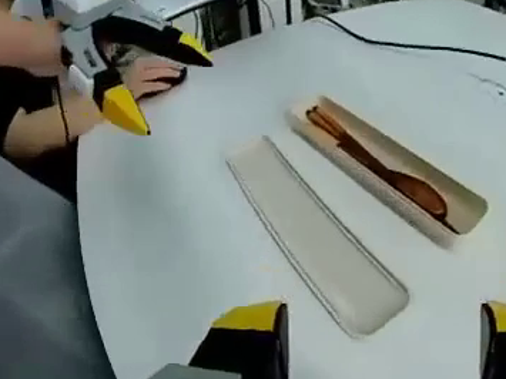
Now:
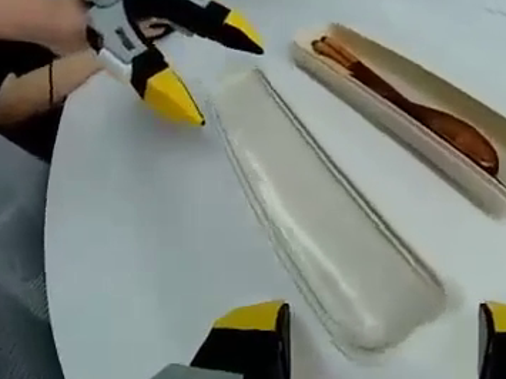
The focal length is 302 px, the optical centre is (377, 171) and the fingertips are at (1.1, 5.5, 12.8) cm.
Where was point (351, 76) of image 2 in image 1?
[338, 145]
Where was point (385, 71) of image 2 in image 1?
[367, 142]
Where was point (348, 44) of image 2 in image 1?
[336, 116]
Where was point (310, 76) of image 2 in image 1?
[308, 142]
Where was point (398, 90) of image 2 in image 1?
[377, 158]
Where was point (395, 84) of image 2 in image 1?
[375, 153]
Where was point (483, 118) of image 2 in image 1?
[438, 179]
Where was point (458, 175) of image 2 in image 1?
[418, 221]
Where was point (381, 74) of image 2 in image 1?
[364, 144]
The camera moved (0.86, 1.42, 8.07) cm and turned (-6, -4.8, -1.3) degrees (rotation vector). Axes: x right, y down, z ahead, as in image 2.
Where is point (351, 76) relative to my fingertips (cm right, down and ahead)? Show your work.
Match in image 1: (338, 145)
Lens distortion: too large to triangulate
Estimated depth ≈ 22.5 cm
Right of the camera ≈ -2.0 cm
Down from the camera ≈ -7.4 cm
From the fingertips = (right, down, depth) - fingertips = (-2.0, -7.4, 22.5) - (1.1, 5.5, 12.8) = (-3.1, -12.9, 9.7) cm
If I closed now, would that point be between the fingertips? no
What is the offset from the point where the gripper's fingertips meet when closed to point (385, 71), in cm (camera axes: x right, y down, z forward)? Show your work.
Match in image 1: (367, 142)
Lens distortion: small
Without the rotation = (367, 142) rotated by (6, 4.8, 1.3) degrees = (393, 110)
Parallax in y = 110 - 71 = 39 px
Pixels from centre = 110 - 171 = -61 px
Depth = (focal length × move down - pixels from centre × move ahead) / parallax = (302 × 1.42 - (-61) × 8.07) / 39 = (428.84 - (-492.27)) / 39 = 921.11 / 39 = 23.6 cm
Right of the camera ≈ 0.7 cm
Down from the camera ≈ -8.1 cm
From the fingertips = (right, down, depth) - fingertips = (0.7, -8.1, 23.6) - (1.1, 5.5, 12.8) = (-0.4, -13.6, 10.8) cm
If I closed now, would that point be between the fingertips? no
